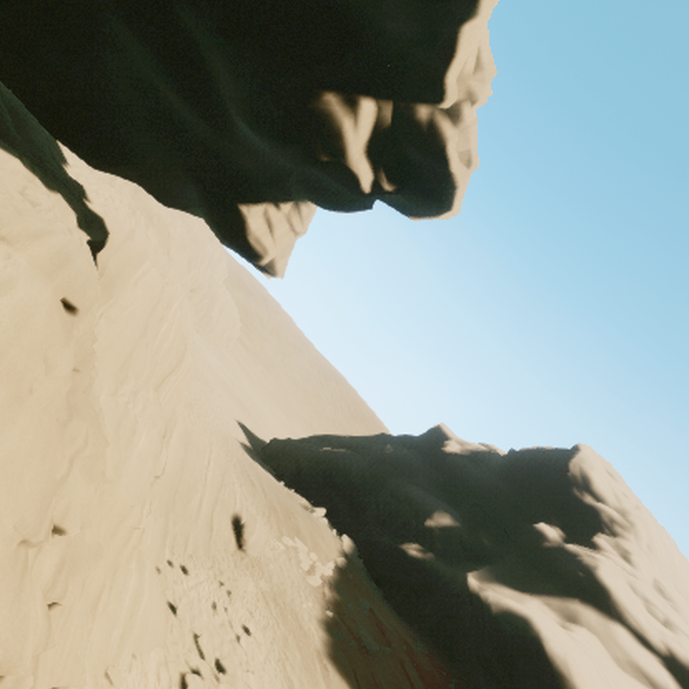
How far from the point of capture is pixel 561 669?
25.4 meters

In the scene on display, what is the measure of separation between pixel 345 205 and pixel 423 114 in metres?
2.92

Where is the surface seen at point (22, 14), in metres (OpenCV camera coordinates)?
(-5.88, -6.04, 8.55)

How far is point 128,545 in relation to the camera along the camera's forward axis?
14.1 meters

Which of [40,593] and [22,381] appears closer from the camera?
[22,381]

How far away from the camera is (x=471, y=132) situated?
10482 mm

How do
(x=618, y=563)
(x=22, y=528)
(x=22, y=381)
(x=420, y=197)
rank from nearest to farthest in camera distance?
(x=22, y=528)
(x=22, y=381)
(x=420, y=197)
(x=618, y=563)

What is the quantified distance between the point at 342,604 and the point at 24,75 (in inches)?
1055

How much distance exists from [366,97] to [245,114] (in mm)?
2344

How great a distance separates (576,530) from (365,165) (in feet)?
126

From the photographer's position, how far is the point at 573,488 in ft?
145

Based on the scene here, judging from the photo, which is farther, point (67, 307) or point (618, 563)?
point (618, 563)

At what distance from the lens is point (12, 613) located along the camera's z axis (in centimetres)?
580

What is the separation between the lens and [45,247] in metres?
7.78

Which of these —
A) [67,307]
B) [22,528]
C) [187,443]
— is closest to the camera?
[22,528]

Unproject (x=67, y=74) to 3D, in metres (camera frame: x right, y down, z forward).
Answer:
(-5.72, -5.58, 9.89)

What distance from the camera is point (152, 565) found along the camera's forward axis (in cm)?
1748

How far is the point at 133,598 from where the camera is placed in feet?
46.2

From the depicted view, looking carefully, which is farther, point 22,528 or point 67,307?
point 67,307

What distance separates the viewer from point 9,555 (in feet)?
20.3

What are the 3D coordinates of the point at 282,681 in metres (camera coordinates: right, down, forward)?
(-2.37, 11.76, 19.92)

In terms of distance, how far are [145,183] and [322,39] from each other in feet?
22.3

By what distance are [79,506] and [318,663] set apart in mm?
17606
